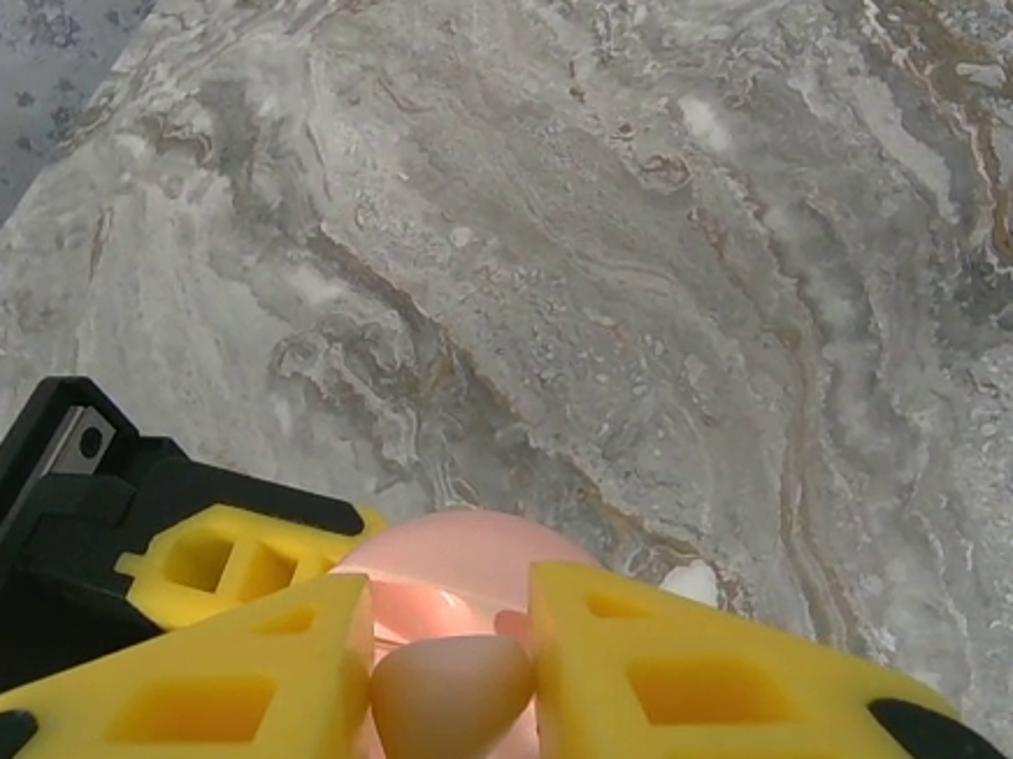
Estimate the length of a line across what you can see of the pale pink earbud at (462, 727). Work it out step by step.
Actual span ≈ 1.3 cm
Edges: (377, 727), (509, 727)
Span in the image = 509 − 377 = 132 px
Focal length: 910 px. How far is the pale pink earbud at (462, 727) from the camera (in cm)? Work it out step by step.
Distance from the camera = focal length × actual span ÷ span in the image = 910 × 1.3 ÷ 132 = 9.0 cm
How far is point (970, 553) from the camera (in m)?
0.257
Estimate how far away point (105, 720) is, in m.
0.063
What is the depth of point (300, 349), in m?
0.428
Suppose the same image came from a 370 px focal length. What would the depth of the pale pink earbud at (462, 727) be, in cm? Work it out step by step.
Distance from the camera = focal length × actual span ÷ span in the image = 370 × 1.3 ÷ 132 = 3.6 cm
